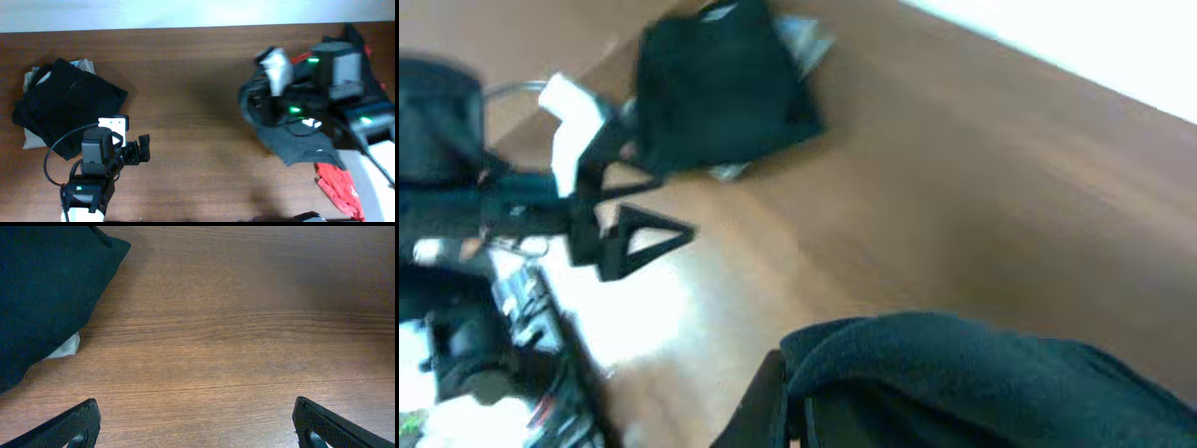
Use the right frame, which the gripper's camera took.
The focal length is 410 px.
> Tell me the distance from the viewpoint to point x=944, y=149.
In camera coordinates, point x=944, y=149 has a depth of 21.1 inches.
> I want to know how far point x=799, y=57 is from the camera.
Point x=799, y=57 appears at a camera distance of 26.2 inches.
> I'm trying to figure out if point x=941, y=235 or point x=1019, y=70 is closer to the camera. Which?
Of point x=1019, y=70 and point x=941, y=235, the one nearer the lens is point x=941, y=235.
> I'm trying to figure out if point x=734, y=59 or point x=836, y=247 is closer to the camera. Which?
In the comparison between point x=734, y=59 and point x=836, y=247, the closer to the camera is point x=836, y=247.
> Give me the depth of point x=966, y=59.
Along the camera's viewing axis, point x=966, y=59 is 23.4 inches out.
